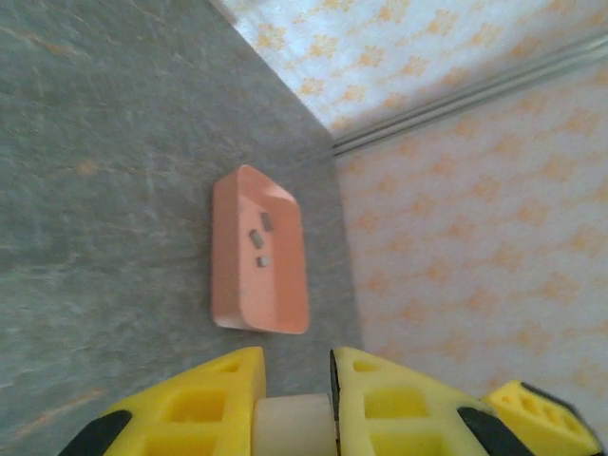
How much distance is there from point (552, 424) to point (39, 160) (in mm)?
342

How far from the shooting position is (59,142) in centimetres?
27.9

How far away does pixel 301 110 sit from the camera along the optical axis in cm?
74.3

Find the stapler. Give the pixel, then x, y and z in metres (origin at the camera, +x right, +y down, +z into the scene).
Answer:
(294,423), at (-0.001, 0.037, 0.070)

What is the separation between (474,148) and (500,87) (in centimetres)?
12.6

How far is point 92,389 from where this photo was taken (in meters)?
0.26

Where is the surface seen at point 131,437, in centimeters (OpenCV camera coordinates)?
(-2.6, 3.2, 5.6)

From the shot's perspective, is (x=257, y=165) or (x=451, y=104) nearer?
(x=257, y=165)

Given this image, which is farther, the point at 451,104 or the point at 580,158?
the point at 451,104

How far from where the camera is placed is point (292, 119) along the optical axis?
69.0cm

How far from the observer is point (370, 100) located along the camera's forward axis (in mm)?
781

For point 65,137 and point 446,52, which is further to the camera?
point 446,52

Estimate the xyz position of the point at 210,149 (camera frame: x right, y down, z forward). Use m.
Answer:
(-0.106, -0.094, 0.444)

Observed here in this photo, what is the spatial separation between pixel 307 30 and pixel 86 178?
0.46 metres

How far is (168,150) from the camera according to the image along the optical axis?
38.2cm

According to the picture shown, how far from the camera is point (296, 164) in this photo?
65.4 centimetres

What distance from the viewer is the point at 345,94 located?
0.76 meters

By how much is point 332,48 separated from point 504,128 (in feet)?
1.23

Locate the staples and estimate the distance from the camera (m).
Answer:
(263, 259), 0.470 m

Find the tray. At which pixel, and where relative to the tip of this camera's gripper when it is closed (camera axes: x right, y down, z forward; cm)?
[228, 285], offset (-7.0, 2.0, 27.1)
